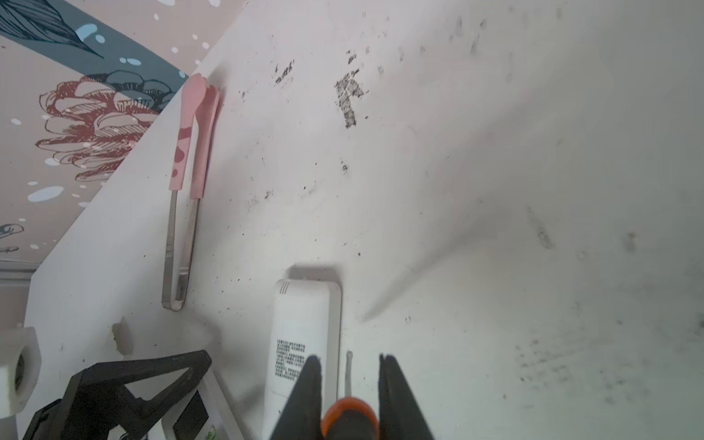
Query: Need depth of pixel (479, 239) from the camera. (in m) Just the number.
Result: 0.167
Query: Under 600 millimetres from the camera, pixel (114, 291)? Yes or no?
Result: Yes
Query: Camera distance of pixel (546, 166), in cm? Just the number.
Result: 15.4
